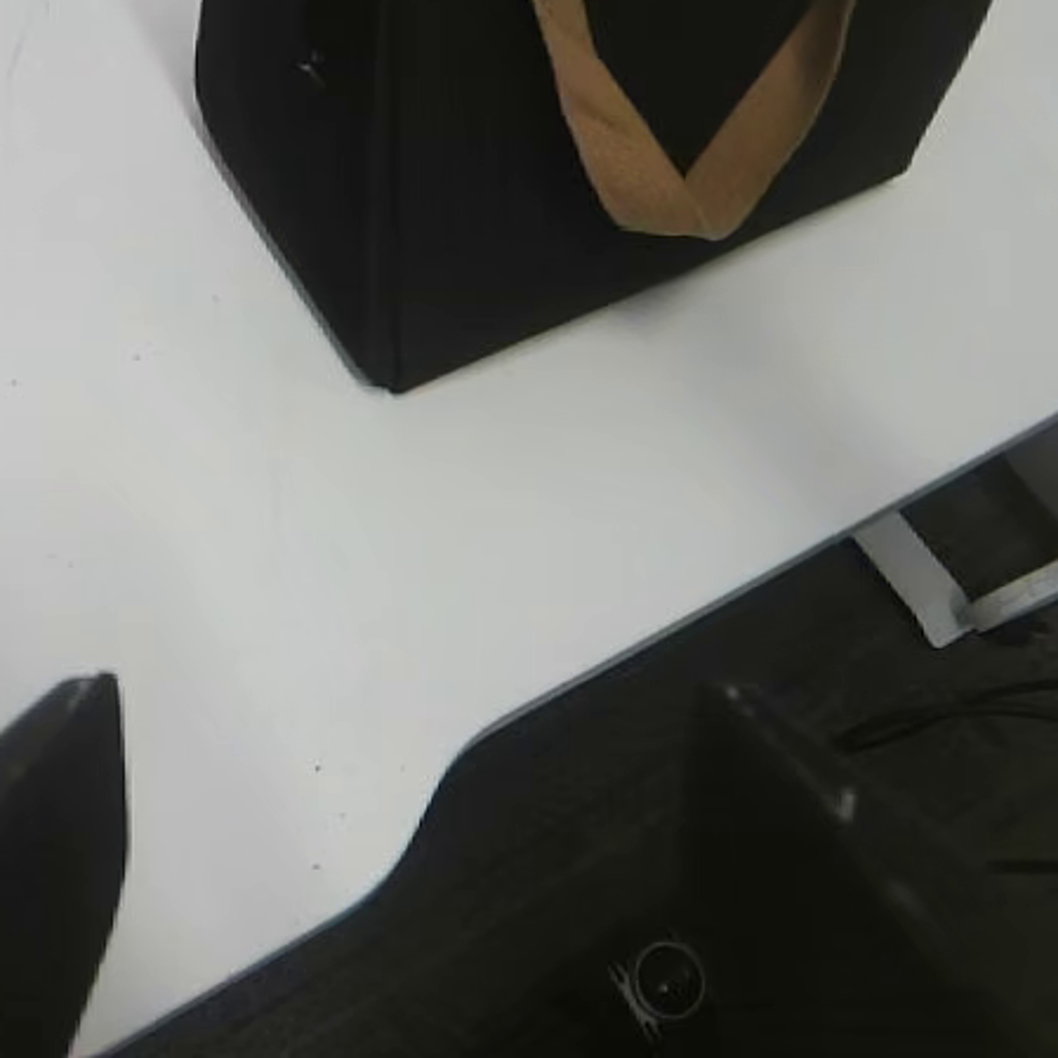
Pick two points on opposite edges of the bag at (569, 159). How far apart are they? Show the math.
Real span ~ 25.7 cm
Edge pixels: (225, 159), (910, 159)
Span in the image = 910 - 225 = 685 px
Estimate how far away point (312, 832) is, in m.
0.310
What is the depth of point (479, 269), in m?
0.354
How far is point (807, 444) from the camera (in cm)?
38.5
